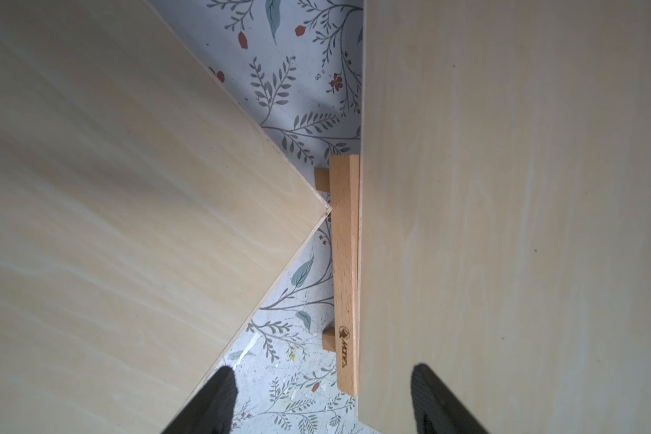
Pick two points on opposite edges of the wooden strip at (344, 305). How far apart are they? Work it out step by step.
True span ~ 18.2 cm
Edges: (344, 155), (344, 392)
Apparent span = 392 - 155 = 237 px
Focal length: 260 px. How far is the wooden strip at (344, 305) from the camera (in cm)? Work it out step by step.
Distance from the camera = focal length * true span / apparent span = 260 * 18.2 / 237 = 20.0 cm
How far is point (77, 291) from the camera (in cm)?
12.4
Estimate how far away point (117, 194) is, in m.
0.127
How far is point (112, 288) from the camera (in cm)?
13.0
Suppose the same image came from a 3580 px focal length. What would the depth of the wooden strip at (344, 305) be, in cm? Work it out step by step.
Distance from the camera = focal length * true span / apparent span = 3580 * 18.2 / 237 = 274.9 cm
